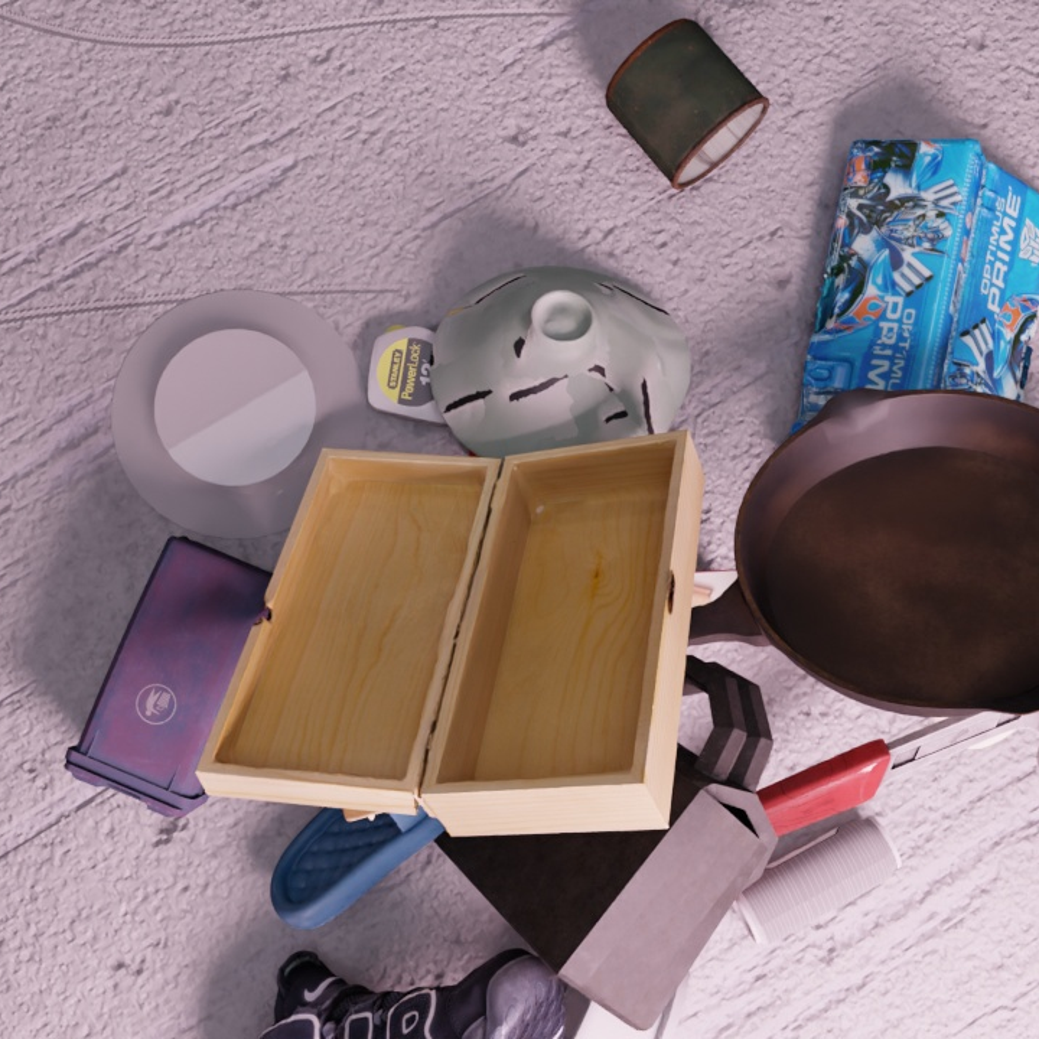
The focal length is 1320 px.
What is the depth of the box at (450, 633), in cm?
76.3
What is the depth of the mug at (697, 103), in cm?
91.2
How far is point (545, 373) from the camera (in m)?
0.83
